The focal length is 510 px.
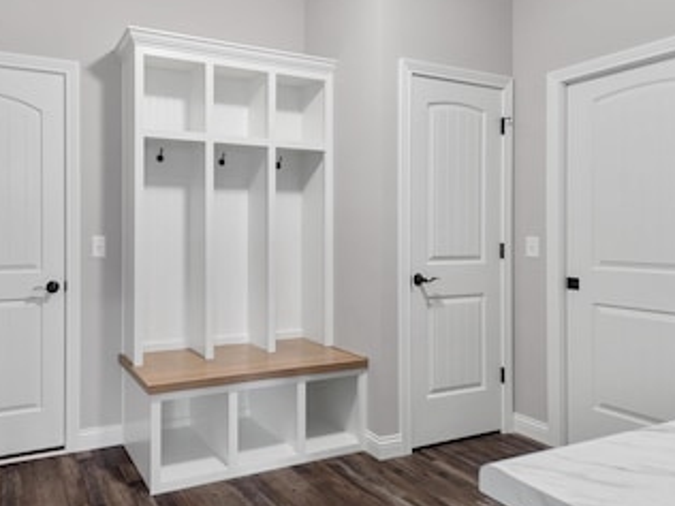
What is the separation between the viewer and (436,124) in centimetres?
306

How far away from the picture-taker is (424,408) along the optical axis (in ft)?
9.99

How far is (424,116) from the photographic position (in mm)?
2994

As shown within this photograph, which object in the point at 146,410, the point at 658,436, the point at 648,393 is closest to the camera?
the point at 658,436

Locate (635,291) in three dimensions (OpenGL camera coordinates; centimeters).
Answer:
(140, -18, -296)

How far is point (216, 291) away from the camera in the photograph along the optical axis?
9.83 ft

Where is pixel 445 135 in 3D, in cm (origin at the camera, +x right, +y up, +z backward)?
(55, 67, -310)

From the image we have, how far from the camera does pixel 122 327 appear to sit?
2699 millimetres

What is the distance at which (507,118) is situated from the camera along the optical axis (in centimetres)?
335

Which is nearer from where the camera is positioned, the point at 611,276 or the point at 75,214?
the point at 75,214

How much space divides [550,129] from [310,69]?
138 cm

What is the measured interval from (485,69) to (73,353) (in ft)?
9.44

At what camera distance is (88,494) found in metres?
2.17

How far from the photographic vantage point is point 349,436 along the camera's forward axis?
2960mm

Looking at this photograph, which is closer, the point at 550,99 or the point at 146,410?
the point at 146,410

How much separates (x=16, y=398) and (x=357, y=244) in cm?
202

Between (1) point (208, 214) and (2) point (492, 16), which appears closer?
(1) point (208, 214)

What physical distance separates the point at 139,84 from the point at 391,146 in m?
1.36

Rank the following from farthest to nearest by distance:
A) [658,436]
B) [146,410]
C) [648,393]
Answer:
[648,393] → [146,410] → [658,436]

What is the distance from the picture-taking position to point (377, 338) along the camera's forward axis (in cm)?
288

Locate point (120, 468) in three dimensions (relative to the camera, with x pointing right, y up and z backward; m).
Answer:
(-1.12, -1.10, -2.45)

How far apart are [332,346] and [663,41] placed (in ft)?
7.20

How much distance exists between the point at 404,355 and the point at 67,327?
1.83 meters
